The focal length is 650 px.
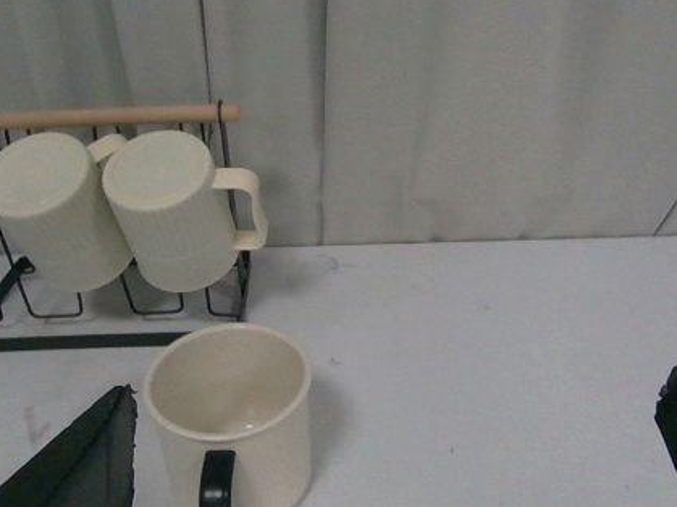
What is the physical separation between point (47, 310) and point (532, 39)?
0.453m

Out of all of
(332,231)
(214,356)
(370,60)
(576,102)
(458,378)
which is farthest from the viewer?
(332,231)

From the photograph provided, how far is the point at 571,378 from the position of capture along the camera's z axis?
47.3cm

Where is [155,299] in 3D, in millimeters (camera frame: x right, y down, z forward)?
(-154, 39, 538)

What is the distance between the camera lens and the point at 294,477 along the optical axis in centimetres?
36.9

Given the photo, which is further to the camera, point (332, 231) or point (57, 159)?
point (332, 231)

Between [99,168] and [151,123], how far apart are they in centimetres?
5.8

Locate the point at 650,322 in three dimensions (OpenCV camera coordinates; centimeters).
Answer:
(25.2, 5.6, 52.7)

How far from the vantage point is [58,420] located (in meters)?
0.443

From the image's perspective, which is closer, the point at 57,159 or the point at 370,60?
the point at 57,159

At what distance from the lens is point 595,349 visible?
19.65 inches

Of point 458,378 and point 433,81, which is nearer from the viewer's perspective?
point 458,378

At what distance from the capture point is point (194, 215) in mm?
423

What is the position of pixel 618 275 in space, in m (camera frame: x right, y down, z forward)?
(0.250, 0.019, 0.583)

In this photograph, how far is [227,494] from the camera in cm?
30.0

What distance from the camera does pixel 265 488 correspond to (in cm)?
35.3

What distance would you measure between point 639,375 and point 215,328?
1.013 ft

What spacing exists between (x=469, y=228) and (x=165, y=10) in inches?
13.18

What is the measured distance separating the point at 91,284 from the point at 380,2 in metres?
0.300

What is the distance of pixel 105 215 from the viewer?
1.420 feet

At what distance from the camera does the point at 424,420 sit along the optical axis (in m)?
0.439

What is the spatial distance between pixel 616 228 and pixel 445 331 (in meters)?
0.231

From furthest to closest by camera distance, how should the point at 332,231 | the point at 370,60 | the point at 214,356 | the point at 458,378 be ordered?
the point at 332,231, the point at 370,60, the point at 458,378, the point at 214,356
